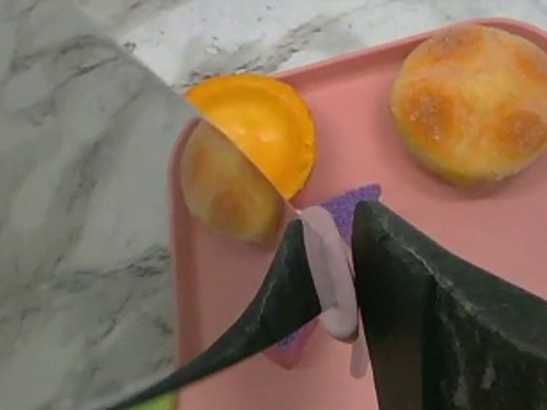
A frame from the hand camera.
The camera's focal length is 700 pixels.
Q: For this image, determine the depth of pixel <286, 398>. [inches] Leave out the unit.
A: 11
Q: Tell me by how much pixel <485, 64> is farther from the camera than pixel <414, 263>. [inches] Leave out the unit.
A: 6
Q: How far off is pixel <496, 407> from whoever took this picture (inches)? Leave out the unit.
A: 3
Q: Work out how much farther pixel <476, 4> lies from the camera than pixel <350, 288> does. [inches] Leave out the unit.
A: 8
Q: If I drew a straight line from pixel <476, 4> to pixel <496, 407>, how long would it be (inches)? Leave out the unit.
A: 11
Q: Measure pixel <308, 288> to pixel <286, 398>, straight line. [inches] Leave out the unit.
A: 6
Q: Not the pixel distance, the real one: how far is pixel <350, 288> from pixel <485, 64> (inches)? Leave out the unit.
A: 7
